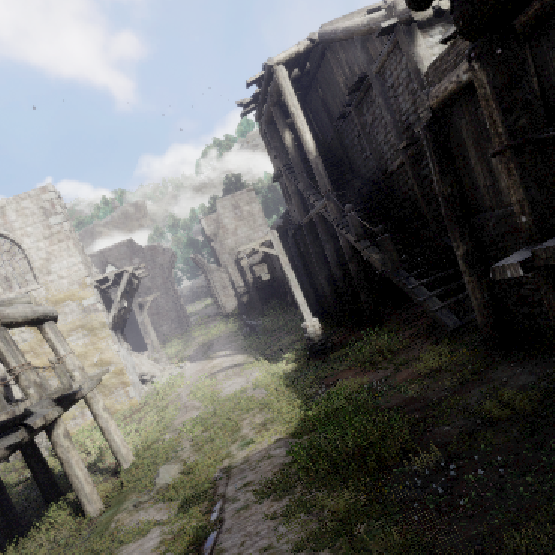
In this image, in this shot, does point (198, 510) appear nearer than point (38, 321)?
Yes

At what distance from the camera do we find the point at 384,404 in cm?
922

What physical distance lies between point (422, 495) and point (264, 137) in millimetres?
21155

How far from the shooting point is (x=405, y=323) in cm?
1599

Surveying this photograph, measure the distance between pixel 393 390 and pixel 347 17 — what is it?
14.5 meters

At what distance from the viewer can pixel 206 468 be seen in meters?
9.58

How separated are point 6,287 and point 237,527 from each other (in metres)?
25.2

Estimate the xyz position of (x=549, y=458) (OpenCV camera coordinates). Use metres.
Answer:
(2.95, 1.97, 5.37)

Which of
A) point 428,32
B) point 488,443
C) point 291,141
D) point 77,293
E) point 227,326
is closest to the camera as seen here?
point 488,443

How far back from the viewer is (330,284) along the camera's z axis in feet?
72.2

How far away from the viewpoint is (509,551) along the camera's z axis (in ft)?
13.8

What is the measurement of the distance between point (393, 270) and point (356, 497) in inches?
360

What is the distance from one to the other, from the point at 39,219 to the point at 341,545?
2153cm

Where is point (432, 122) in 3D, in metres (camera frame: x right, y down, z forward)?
(2.91, -2.94, 9.20)

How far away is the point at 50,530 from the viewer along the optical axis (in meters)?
10.1

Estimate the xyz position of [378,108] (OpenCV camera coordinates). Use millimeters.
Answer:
(3346, -5633, 16165)

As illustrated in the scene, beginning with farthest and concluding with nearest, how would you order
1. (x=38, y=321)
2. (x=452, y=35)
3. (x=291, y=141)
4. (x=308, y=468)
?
1. (x=291, y=141)
2. (x=38, y=321)
3. (x=452, y=35)
4. (x=308, y=468)

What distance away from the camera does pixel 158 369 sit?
1078 inches

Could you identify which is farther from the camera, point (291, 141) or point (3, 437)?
point (291, 141)

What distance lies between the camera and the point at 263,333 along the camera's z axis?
27819mm

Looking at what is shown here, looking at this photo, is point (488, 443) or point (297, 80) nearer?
point (488, 443)

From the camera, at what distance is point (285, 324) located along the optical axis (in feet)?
93.1

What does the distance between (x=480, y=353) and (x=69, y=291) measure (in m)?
18.5
